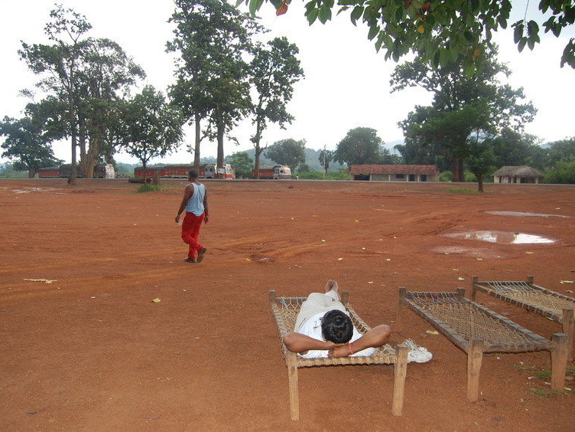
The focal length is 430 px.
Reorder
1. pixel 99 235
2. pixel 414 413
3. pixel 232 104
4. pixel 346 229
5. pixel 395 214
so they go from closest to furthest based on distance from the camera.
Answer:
pixel 414 413, pixel 99 235, pixel 346 229, pixel 395 214, pixel 232 104

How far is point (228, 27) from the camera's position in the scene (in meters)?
41.0

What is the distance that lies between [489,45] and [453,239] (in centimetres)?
733

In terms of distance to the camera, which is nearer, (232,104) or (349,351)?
(349,351)

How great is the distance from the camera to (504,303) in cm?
572

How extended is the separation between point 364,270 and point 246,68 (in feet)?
126

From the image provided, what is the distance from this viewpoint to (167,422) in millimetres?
2945

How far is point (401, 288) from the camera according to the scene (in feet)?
15.4

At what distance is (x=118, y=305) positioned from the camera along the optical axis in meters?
5.25

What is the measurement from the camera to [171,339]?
428cm

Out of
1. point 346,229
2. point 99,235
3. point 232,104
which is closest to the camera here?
point 99,235

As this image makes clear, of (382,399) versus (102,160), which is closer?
(382,399)

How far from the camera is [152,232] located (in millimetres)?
10982

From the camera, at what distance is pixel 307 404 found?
3.23m

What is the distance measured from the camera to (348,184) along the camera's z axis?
36840 millimetres

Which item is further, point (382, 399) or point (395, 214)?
point (395, 214)

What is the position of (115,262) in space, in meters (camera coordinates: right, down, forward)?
(-2.98, 0.80, 7.52)

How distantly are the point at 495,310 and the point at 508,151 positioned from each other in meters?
56.8

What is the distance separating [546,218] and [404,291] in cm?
1349

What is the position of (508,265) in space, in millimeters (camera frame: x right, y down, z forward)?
(4067, 907, 7998)

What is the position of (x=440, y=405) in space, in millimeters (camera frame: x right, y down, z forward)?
(1146, 1414, 3250)

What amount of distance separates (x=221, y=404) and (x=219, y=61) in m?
39.9

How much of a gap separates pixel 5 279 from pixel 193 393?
4.40 metres
